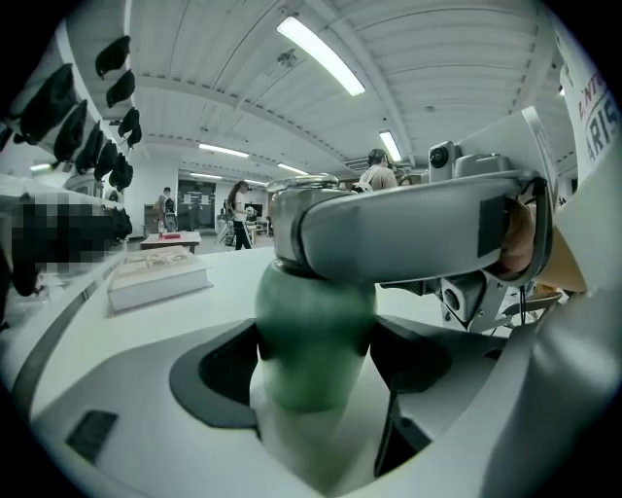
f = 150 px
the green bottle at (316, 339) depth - 8 cm.
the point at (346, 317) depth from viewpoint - 8 cm.
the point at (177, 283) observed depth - 19 cm.
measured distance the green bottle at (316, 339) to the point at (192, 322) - 18 cm.
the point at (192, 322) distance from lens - 15 cm.
